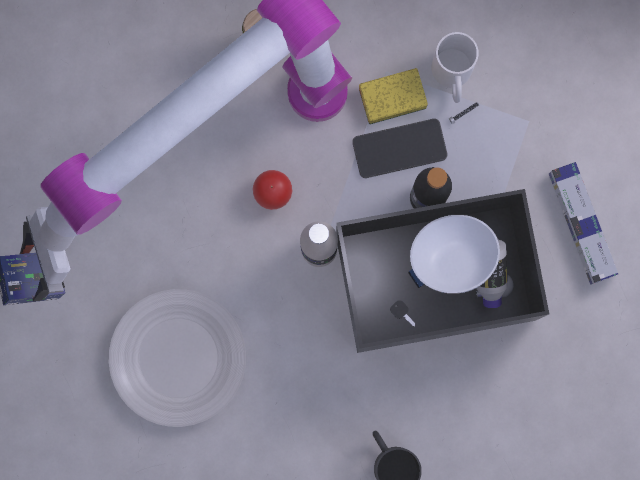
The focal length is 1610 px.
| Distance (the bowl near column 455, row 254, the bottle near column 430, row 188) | 0.13 m. |
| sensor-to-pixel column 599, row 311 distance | 2.66 m. |
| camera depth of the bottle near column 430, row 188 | 2.49 m. |
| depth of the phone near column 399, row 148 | 2.69 m. |
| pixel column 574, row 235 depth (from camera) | 2.65 m. |
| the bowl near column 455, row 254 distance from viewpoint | 2.55 m. |
